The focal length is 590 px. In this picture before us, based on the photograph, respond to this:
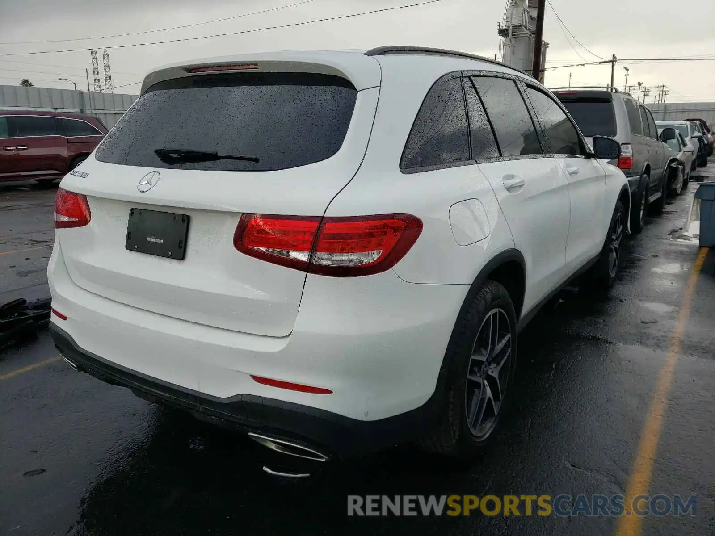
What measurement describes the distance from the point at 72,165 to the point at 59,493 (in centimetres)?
1496

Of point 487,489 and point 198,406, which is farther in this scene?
point 487,489

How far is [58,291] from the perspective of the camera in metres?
2.73

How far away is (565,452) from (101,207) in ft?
8.09

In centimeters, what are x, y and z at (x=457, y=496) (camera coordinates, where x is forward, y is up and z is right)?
(263, -101, 44)

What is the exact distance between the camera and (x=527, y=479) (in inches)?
108

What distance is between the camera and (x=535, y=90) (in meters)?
3.97

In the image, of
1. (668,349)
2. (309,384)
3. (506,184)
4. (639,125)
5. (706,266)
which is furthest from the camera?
(639,125)

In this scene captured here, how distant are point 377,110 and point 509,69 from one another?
1.76 metres

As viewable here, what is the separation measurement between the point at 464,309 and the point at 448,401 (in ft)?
1.27

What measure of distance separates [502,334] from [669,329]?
250 cm

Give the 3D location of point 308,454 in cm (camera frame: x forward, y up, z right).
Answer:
(213, -67, -18)

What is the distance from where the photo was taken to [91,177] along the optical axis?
263cm

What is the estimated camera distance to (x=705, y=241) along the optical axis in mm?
7742

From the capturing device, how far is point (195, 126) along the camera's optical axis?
8.20 feet

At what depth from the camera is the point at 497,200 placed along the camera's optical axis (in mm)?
2777

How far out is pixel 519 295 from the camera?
10.4 feet

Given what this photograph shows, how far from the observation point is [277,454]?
2.89 meters

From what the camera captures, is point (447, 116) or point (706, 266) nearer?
point (447, 116)

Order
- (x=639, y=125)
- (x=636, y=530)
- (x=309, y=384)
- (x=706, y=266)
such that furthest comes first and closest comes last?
(x=639, y=125) → (x=706, y=266) → (x=636, y=530) → (x=309, y=384)

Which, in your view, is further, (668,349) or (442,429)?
(668,349)

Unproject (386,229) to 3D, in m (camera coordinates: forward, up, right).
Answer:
(2.08, 0.13, 0.10)

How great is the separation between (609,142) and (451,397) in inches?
127
